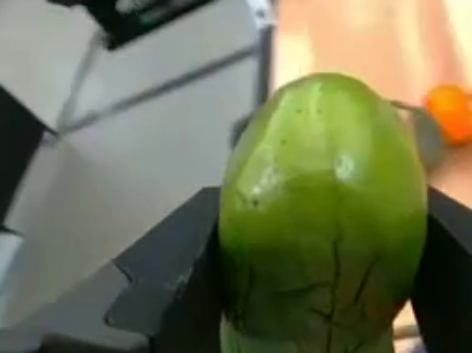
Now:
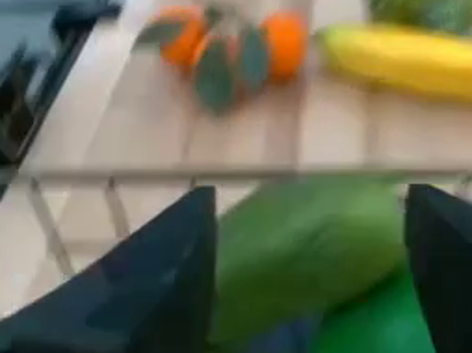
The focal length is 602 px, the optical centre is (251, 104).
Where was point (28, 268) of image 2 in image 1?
out of view
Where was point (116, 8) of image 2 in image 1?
hidden
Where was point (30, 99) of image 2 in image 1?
hidden
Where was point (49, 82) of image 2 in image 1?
hidden
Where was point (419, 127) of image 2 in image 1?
out of view
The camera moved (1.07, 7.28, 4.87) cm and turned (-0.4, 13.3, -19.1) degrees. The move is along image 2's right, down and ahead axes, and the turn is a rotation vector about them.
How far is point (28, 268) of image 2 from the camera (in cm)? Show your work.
Same point in image 1: out of view, so can't triangulate
Depth by eye ≈ 33.0 cm
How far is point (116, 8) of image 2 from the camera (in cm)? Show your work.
Same point in image 1: hidden, so can't triangulate
Depth by eye ≈ 51.0 cm
